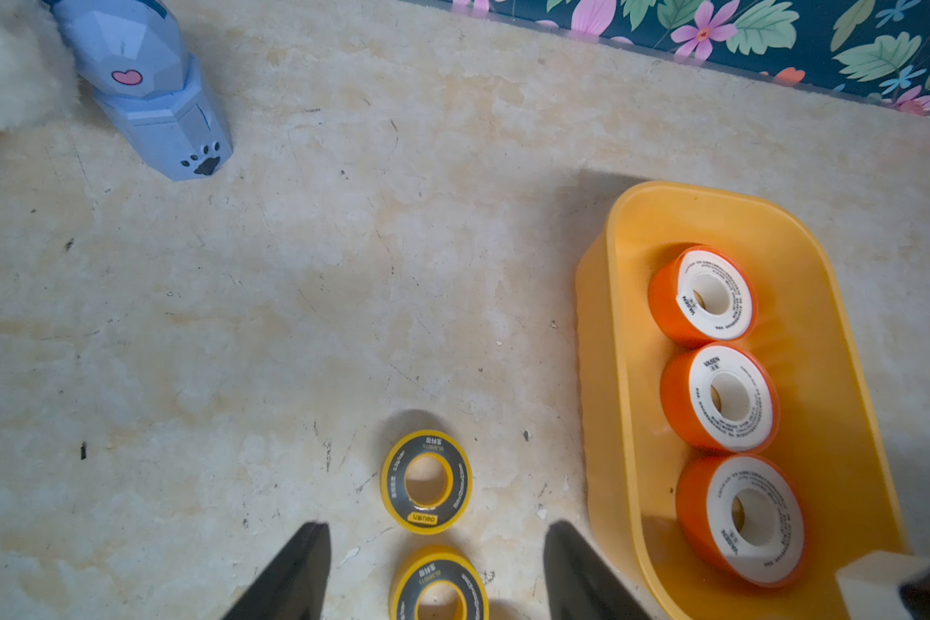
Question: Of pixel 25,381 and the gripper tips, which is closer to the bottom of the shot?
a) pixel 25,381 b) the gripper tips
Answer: b) the gripper tips

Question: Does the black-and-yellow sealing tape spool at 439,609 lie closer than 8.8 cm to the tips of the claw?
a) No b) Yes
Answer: a) No

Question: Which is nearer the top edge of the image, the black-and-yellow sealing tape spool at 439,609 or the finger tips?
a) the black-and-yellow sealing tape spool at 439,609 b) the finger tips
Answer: b) the finger tips

